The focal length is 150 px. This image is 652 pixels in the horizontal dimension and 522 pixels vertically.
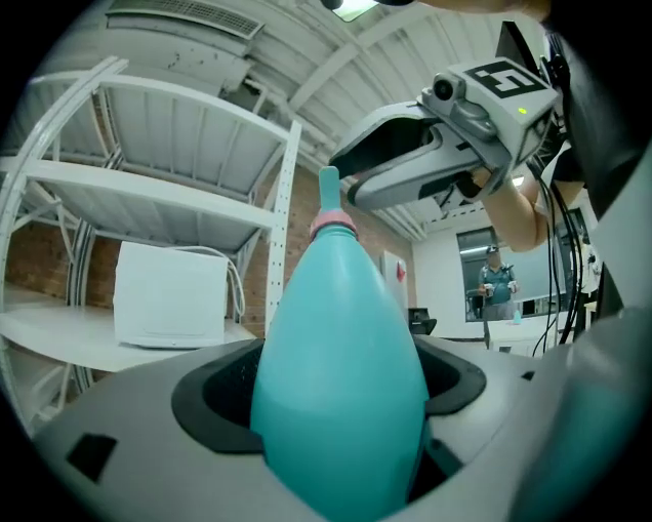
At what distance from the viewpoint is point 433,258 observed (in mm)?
3288

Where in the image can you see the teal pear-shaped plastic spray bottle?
[342, 359]

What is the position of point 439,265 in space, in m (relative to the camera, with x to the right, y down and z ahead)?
(2.661, 0.096, 3.163)

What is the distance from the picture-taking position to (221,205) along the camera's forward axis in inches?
15.09

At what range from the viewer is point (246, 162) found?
73.2cm

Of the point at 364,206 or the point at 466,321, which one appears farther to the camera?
the point at 466,321

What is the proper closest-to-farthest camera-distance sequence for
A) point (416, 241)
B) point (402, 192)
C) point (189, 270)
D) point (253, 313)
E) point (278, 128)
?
point (402, 192) → point (189, 270) → point (278, 128) → point (253, 313) → point (416, 241)

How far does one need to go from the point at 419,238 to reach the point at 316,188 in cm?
289.2

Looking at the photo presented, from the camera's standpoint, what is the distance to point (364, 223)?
2209 mm

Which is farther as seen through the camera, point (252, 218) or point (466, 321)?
point (466, 321)

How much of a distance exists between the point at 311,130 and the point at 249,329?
64.40 inches

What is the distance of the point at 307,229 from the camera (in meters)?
1.488

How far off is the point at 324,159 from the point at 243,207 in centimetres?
135.1

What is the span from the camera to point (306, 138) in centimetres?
123.5

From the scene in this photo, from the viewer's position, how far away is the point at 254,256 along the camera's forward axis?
43.30 inches

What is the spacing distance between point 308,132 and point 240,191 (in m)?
0.770

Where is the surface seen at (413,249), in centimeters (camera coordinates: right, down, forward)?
(225.1, -29.4, 366.8)

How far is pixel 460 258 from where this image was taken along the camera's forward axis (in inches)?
111.88
